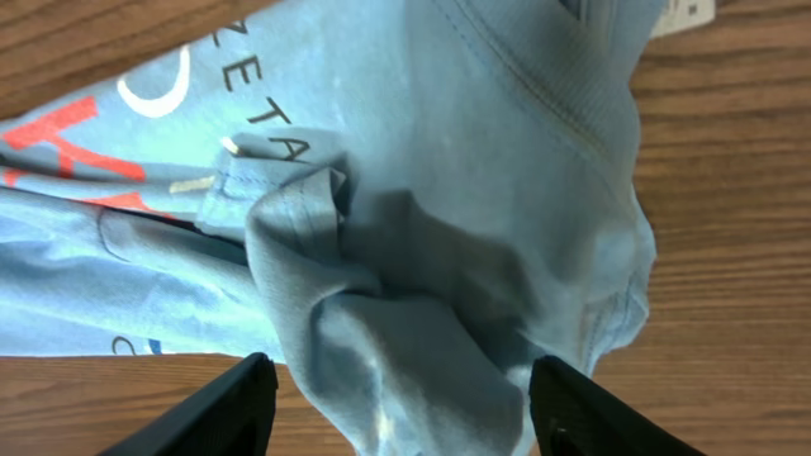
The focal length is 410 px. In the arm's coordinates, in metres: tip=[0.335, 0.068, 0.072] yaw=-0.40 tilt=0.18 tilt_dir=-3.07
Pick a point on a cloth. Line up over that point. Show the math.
Cloth: pixel (331, 196)
Spot straight below the gripper: (428, 248)
Gap right in the picture ≈ -0.033 m
Gap up in the picture ≈ 0.017 m
Picture right, in the arm's axes = (cos(yaw), sin(yaw)) = (cos(-0.40), sin(-0.40)) = (0.921, -0.389)
Picture up, in the arm's axes = (-sin(yaw), cos(yaw)) = (0.389, 0.921)
Move = gap right × picture right + gap up × picture up = -0.033 × (0.921, -0.389) + 0.017 × (0.389, 0.921) = (-0.024, 0.028) m
Target = tip + move = (0.335, 0.068) + (-0.024, 0.028) = (0.311, 0.096) m
Distance to move = √((-0.024)² + 0.028²) = 0.037 m
Lined up before the move (within 0.02 m)? 0.037 ≥ 0.02, so no
